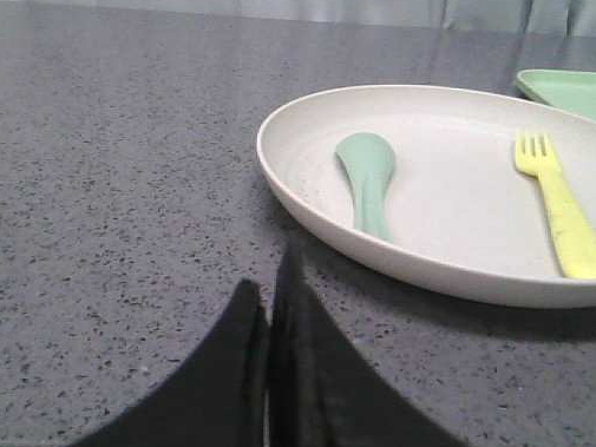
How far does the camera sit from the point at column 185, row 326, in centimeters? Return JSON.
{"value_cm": 21.8}
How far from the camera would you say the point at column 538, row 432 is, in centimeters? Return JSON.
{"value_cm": 19.0}
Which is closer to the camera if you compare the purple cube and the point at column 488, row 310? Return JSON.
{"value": null}
